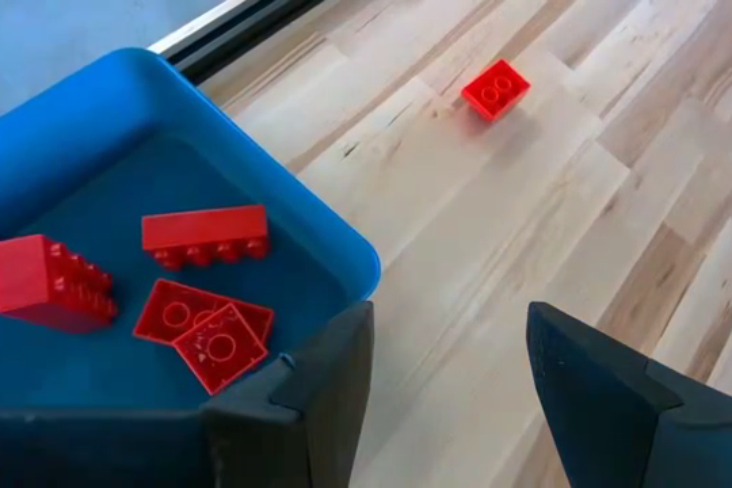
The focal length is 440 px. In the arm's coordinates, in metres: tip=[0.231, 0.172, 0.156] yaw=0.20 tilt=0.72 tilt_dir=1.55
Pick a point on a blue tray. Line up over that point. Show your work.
Blue tray: pixel (118, 149)
Going straight down, the gripper lands at: (382, 375)
Gap right in the image ≈ -0.169 m
Gap up in the image ≈ 0.131 m
Image right, in the arm's axes = (cos(yaw), sin(yaw)) = (cos(0.20), sin(0.20)) = (0.980, 0.199)
Image up, in the arm's axes = (-sin(yaw), cos(yaw)) = (-0.199, 0.980)
Move = gap right * image right + gap up * image up = -0.169 * (0.980, 0.199) + 0.131 * (-0.199, 0.980) = (-0.192, 0.095) m
Target = tip + move = (0.231, 0.172) + (-0.192, 0.095) = (0.039, 0.267) m
Distance to move = sqrt((-0.192)^2 + 0.095^2) = 0.214 m
Already lined up (within 0.02 m)? 0.214 >= 0.02, so no
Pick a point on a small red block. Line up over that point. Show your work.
Small red block: pixel (220, 347)
Going straight down, the gripper lands at: (382, 375)
Gap right in the image ≈ -0.086 m
Gap up in the image ≈ 0.009 m
Image right, in the arm's axes = (cos(yaw), sin(yaw)) = (cos(0.20), sin(0.20)) = (0.980, 0.199)
Image up, in the arm's axes = (-sin(yaw), cos(yaw)) = (-0.199, 0.980)
Move = gap right * image right + gap up * image up = -0.086 * (0.980, 0.199) + 0.009 * (-0.199, 0.980) = (-0.086, -0.008) m
Target = tip + move = (0.231, 0.172) + (-0.086, -0.008) = (0.145, 0.164) m
Distance to move = sqrt((-0.086)^2 + (-0.008)^2) = 0.086 m
Already lined up (within 0.02 m)? 0.086 >= 0.02, so no
